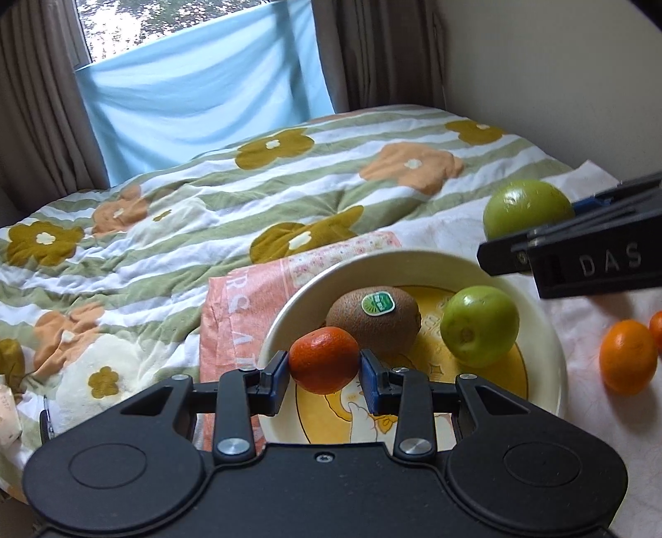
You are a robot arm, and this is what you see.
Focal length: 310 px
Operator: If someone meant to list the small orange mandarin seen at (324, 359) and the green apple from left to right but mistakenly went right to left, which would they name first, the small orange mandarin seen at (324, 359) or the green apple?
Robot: the green apple
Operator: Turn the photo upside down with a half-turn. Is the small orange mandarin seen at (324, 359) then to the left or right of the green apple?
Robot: right
